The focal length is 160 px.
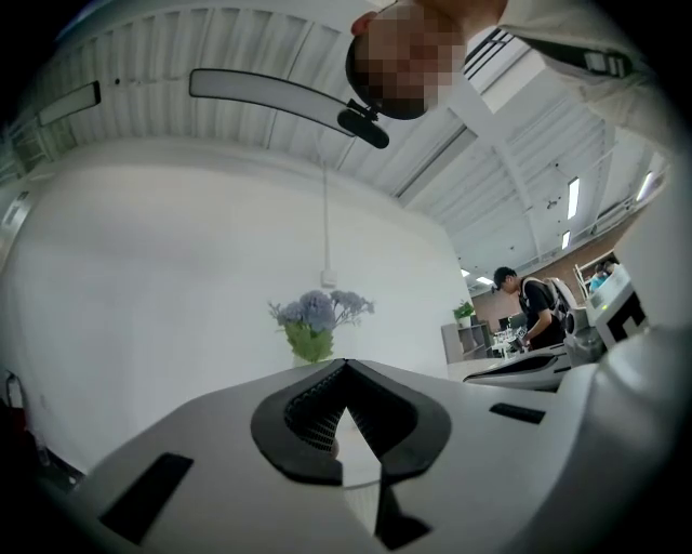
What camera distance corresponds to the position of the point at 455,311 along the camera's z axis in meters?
1.497

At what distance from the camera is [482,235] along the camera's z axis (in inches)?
101.51

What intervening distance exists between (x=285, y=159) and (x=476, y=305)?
7103mm

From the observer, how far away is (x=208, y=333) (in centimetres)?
55.2

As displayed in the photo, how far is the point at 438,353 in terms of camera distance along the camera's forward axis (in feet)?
3.776

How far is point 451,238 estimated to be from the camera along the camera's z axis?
2720 mm

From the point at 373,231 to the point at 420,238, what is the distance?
71.8cm

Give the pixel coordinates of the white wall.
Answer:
(162, 280)

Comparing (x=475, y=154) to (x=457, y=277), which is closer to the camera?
(x=475, y=154)

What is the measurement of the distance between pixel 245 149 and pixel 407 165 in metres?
1.588

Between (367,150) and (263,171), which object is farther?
(367,150)

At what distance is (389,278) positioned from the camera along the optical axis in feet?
3.936

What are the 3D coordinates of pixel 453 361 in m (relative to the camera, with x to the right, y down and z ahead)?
(0.878, 0.689, 1.113)

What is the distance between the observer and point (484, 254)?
3.250 m

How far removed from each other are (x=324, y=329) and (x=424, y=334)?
1.128 m

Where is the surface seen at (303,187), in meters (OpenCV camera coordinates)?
(-0.340, -0.713, 1.165)

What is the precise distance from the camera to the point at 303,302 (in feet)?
0.978

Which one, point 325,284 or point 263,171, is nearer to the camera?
point 325,284
